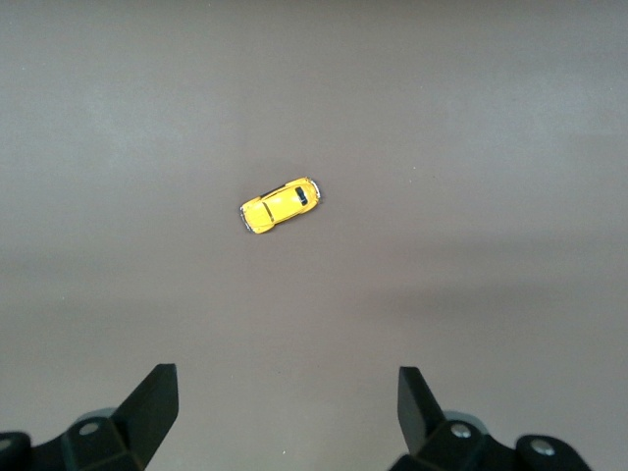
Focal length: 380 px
The point at column 518, row 292 — depth?
A) 0.566m
B) 0.272m
C) 2.449m
D) 1.177m
A
The point at column 338, row 445 — depth?
A) 0.995m
B) 0.608m
C) 0.227m
D) 0.371m
B
The point at column 539, row 344 — depth?
A) 0.578m
B) 0.377m
A
The point at column 328, row 375 — depth?
A) 0.588m
B) 1.009m
A
The point at column 434, row 121 — depth?
A) 0.527m
B) 1.000m
C) 0.278m
D) 0.147m
A
The point at column 295, row 287 — depth?
A) 0.179m
B) 0.318m
C) 0.567m
D) 1.009m
C
